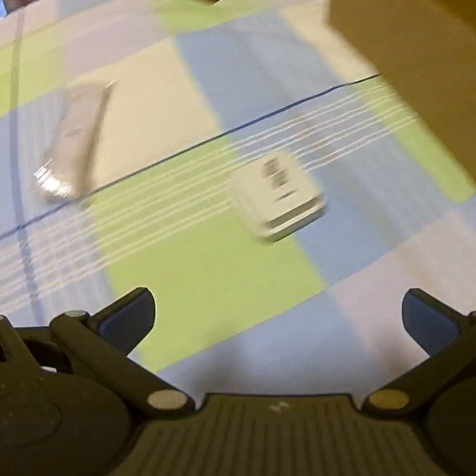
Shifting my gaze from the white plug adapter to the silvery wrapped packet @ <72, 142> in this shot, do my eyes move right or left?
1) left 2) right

1

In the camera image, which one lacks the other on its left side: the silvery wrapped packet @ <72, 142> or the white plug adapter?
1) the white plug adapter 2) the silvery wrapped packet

2

